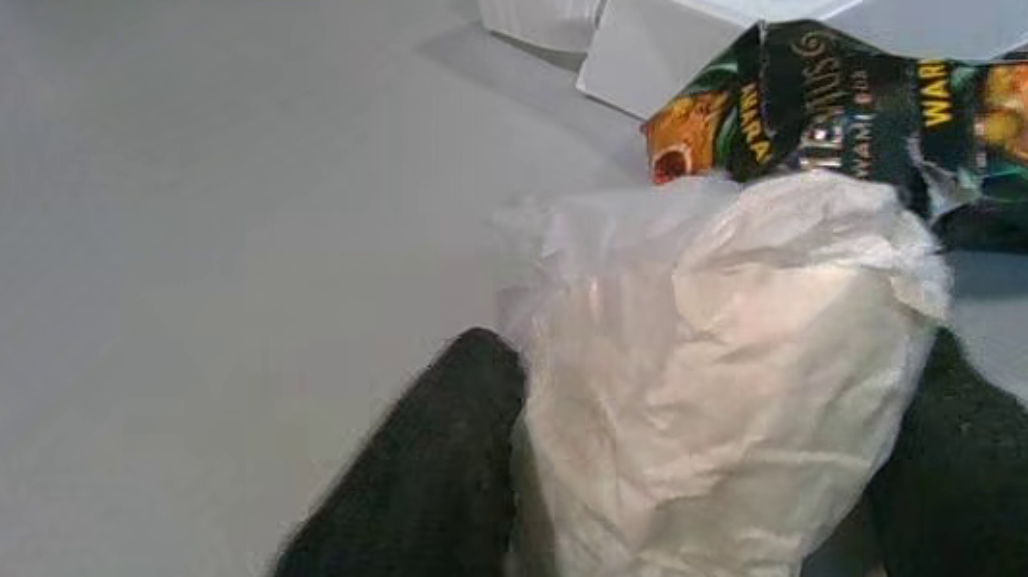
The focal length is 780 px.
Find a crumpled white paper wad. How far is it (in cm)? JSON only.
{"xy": [717, 327], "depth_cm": 7.6}
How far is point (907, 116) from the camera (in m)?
0.112
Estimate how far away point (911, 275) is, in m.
0.074
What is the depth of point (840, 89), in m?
0.118
